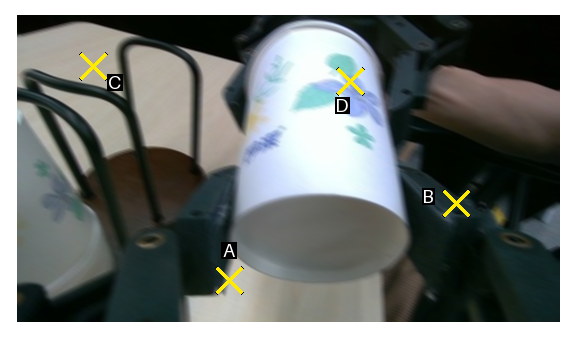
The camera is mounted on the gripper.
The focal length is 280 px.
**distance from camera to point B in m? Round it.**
0.07 meters.

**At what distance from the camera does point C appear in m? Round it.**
0.42 meters.

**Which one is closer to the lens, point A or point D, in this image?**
Point D.

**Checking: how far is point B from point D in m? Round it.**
0.04 meters.

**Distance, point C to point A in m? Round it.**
0.40 meters.

